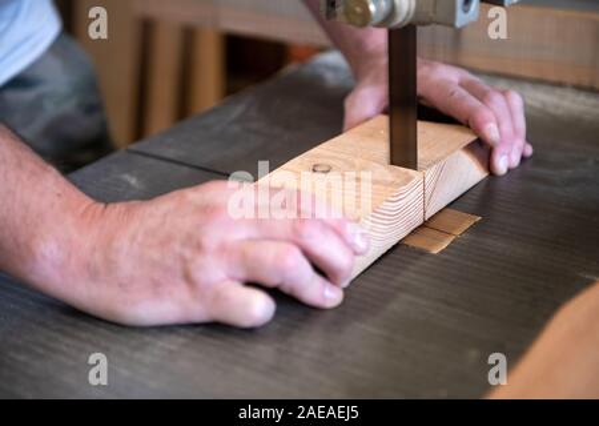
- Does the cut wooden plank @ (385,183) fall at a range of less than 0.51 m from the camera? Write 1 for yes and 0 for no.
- 0
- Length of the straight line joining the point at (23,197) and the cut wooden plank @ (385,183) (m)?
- In the real scene, the point at (23,197) and the cut wooden plank @ (385,183) are separated by 0.275 m, point to point.
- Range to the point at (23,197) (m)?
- Measured from the camera, the point at (23,197) is 0.945 m away.
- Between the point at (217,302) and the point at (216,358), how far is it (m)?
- Between the point at (216,358) and the point at (217,302), the distance is 0.040 m.
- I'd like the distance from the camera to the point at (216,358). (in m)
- From the viewpoint of this photo, the point at (216,358) is 0.887 m away.
